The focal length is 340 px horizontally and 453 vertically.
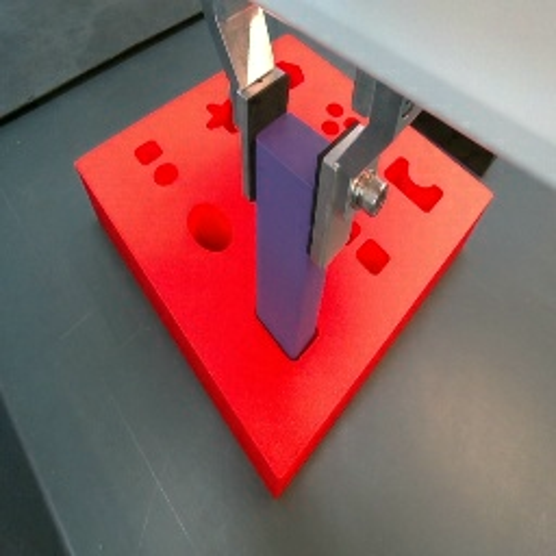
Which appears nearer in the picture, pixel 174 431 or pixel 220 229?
pixel 174 431

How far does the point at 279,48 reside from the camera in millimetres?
329

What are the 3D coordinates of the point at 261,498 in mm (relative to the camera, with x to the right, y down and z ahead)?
(-6, 100, 207)

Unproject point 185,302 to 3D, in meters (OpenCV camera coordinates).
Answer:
(-0.052, 0.010, 0.208)

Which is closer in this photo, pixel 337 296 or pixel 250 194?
pixel 250 194

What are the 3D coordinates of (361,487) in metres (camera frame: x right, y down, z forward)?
(0.056, 0.097, 0.212)

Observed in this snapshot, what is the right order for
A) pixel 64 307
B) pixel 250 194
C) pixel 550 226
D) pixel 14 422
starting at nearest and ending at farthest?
pixel 250 194 → pixel 14 422 → pixel 64 307 → pixel 550 226

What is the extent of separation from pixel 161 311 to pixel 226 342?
60 mm

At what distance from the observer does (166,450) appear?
217 mm

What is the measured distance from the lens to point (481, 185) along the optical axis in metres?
0.26

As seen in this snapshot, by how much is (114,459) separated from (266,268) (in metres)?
0.14

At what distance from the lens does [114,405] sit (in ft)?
0.75

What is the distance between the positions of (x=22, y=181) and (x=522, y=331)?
17.42 inches

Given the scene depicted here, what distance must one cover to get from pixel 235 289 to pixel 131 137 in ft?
0.45

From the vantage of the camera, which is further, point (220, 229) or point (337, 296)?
point (220, 229)

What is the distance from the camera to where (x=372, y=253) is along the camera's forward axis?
239 mm

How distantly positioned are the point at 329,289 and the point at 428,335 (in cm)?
9.8

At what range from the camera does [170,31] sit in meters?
0.43

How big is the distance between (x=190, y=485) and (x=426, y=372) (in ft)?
0.57

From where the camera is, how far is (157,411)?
228mm

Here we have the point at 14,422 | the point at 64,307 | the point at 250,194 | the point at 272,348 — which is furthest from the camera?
the point at 64,307

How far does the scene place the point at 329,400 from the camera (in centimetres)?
18.5

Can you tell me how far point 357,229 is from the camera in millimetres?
242
